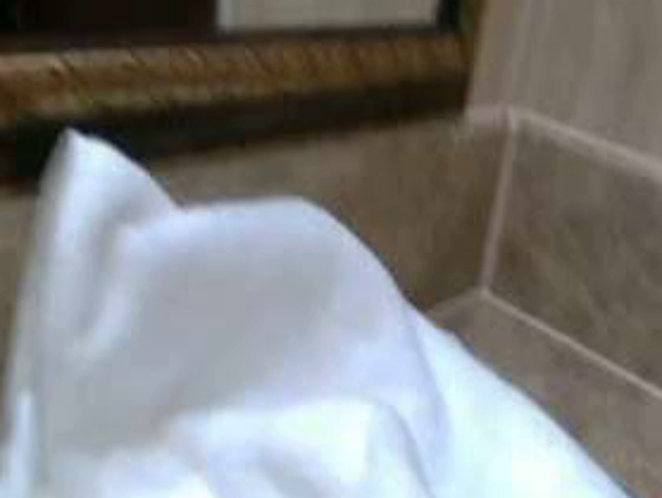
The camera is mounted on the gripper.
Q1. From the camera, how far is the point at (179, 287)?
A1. 32.5 cm.

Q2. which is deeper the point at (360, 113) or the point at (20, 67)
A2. The point at (360, 113).

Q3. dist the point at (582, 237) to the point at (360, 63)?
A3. 23.8 cm.

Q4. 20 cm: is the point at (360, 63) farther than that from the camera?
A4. Yes.

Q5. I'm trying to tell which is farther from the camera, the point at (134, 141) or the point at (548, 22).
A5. The point at (548, 22).

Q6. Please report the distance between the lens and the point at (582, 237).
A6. 60.6 cm.

